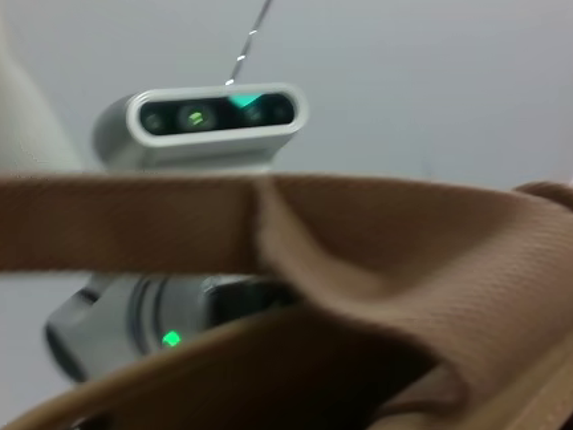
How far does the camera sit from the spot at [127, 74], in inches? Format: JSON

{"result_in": 30.7}

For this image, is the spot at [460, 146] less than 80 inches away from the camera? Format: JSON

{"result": true}

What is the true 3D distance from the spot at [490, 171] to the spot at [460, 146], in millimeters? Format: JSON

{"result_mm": 45}

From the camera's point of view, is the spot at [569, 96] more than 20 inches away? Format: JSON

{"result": true}

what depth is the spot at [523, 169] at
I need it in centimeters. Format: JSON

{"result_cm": 90.2}

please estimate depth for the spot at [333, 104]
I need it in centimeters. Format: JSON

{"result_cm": 83.9}

